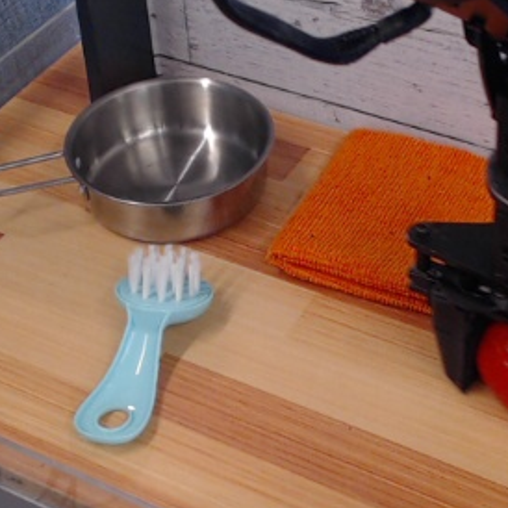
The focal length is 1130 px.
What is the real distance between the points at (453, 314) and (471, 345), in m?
0.024
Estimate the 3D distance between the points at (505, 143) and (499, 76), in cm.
2.1
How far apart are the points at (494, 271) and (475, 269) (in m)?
0.009
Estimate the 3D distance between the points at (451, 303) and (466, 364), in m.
0.034
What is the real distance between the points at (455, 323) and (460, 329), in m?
0.003
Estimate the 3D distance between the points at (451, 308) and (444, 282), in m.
0.011
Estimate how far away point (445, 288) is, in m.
0.421
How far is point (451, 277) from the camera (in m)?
0.422
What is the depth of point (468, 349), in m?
0.437
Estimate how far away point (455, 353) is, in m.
0.436
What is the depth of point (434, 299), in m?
0.421
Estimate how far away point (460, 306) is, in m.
0.419
